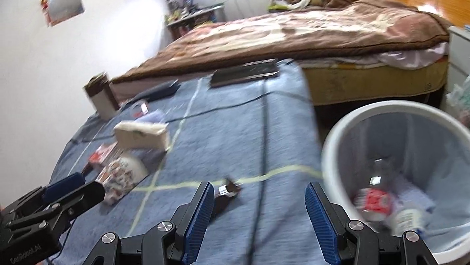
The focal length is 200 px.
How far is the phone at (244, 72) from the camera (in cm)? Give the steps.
Actual size ~ 15.7 cm
Edge pixels: (210, 79), (278, 67)
Size in pixels = sqrt((278 - 210)**2 + (79 - 67)**2) = 69 px
Distance from the camera = focal length * actual size / size in pixels = 200 * 15.7 / 69 = 45.5 cm
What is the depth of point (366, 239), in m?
0.065
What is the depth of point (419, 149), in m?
0.249
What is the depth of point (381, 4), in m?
1.097
